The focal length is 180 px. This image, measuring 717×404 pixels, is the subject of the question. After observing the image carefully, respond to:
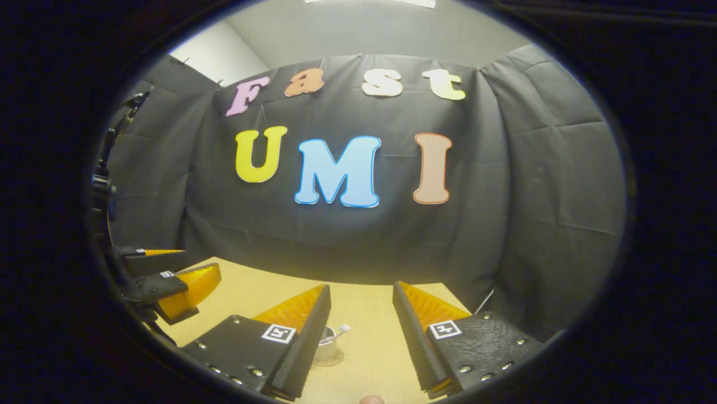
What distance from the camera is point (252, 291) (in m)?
0.51

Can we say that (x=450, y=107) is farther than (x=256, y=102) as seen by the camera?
No

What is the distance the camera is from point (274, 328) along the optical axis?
0.07 m

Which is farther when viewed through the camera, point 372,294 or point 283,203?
point 283,203

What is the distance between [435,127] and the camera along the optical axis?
69.1cm

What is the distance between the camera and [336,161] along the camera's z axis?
72.9 cm

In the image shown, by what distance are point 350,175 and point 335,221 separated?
8.57 inches

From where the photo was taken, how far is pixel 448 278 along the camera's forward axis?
65.7 cm

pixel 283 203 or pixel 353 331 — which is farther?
pixel 283 203

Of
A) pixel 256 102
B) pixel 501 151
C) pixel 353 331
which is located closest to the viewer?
pixel 353 331

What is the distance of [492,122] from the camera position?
2.063 ft

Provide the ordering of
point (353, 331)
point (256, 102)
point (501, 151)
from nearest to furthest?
1. point (353, 331)
2. point (501, 151)
3. point (256, 102)

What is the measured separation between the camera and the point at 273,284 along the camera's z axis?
603 millimetres

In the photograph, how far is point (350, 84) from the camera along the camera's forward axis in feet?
2.44

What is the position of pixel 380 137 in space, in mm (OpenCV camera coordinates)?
(92, -336, 711)

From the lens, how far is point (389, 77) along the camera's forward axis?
734 millimetres

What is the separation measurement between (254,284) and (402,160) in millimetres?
822

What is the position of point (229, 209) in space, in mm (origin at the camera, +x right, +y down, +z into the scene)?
(-694, 15, 790)

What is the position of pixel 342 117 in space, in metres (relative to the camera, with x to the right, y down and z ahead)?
(-0.076, -0.472, 0.744)

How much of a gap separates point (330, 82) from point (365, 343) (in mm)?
1267

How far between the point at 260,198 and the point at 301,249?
344mm

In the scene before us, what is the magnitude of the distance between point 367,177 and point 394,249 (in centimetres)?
33.8
